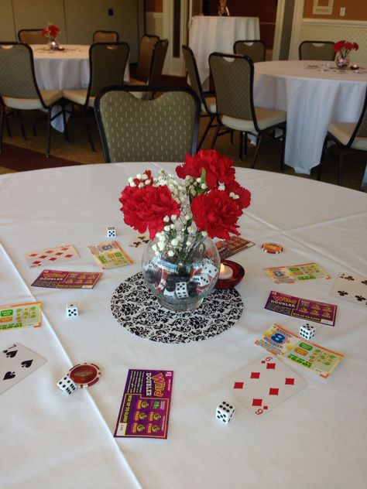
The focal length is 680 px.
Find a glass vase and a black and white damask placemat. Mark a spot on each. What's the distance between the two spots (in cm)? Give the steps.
Glass vase: pixel (181, 273), depth ≈ 93.3 cm
Black and white damask placemat: pixel (171, 322), depth ≈ 97.0 cm
Difference in the image plane ≈ 7.3 cm
Depth difference = 97.0 - 93.3 = 3.7 cm
Total distance = sqrt(difference in the image plane^2 + depth difference^2) = sqrt(7.3^2 + 3.7^2) = 8.2 cm
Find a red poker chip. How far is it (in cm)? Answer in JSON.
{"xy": [84, 374], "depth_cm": 87.5}
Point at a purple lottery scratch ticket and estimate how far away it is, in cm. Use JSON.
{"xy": [301, 308], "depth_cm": 100.7}
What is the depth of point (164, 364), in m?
0.895
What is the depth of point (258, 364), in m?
0.897
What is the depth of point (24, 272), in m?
1.081
